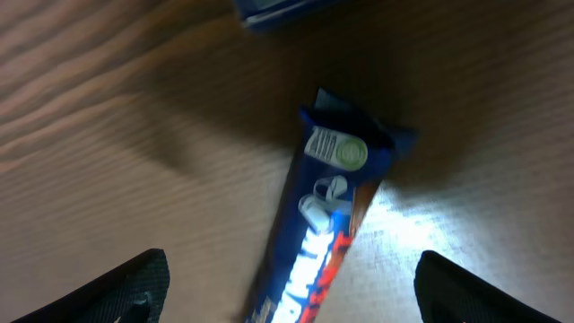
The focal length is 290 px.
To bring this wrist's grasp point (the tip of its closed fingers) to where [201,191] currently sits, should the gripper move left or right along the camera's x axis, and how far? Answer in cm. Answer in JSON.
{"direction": "left", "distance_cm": 3.7}

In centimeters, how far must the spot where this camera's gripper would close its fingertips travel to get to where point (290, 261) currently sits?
1.5

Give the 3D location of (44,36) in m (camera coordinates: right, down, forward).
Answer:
(-0.097, -0.050, 0.114)

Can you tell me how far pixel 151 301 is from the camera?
0.09m

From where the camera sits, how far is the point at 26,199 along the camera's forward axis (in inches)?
5.88

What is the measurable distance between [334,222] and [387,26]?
6.5cm

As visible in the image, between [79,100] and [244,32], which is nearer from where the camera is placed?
[244,32]

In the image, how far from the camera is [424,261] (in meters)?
0.09

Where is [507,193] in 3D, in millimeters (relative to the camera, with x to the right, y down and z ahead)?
(78, 11, 103)

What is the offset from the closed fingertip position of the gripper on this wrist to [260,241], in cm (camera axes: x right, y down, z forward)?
(-1.2, 0.2, 3.6)

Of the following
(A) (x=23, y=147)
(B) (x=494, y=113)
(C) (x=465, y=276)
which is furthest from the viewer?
(A) (x=23, y=147)

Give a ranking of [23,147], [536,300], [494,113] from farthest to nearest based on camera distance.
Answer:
[23,147] > [536,300] > [494,113]

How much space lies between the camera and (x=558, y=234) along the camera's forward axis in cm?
10.5

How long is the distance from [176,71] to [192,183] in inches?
1.84

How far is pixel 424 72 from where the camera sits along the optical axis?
9.4 centimetres

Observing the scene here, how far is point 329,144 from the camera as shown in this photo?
9.1cm

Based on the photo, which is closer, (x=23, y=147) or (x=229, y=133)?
(x=229, y=133)

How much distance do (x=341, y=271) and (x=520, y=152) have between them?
82 mm

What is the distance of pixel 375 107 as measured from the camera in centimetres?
10.1

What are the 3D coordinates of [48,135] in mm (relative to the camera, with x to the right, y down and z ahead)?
(-110, -12, 132)

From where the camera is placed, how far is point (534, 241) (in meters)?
0.11

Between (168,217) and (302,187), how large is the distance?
0.07 metres

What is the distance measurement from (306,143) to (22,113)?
131 millimetres

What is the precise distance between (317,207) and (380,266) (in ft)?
0.16

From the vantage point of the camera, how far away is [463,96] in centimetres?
9.4

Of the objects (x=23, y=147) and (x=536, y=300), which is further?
(x=23, y=147)

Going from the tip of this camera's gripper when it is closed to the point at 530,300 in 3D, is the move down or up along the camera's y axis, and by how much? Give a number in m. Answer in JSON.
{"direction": "down", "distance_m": 0.023}
